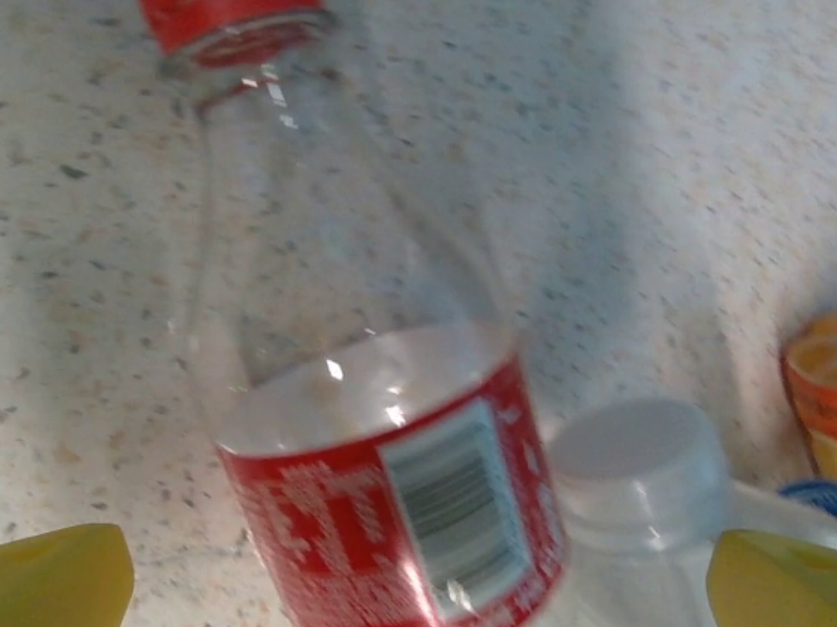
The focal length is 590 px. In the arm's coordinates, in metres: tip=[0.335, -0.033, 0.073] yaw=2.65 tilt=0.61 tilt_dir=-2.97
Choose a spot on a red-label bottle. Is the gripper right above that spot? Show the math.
Red-label bottle: pixel (380, 540)
Where the gripper would land: (417, 558)
Error right in the image ≈ -0.005 m
Error up in the image ≈ 0.004 m
Image right, in the arm's axes = (cos(yaw), sin(yaw)) = (cos(2.65), sin(2.65)) = (-0.882, 0.472)
Image up, in the arm's axes = (-sin(yaw), cos(yaw)) = (-0.472, -0.882)
Move = error right * image right + error up * image up = -0.005 * (-0.882, 0.472) + 0.004 * (-0.472, -0.882) = (0.003, -0.006) m
Goal = tip + move = (0.335, -0.033) + (0.003, -0.006) = (0.338, -0.039) m
Distance to move = sqrt(0.003^2 + (-0.006)^2) = 0.007 m
Lined up (within 0.02 m)? 0.007 < 0.02, so yes
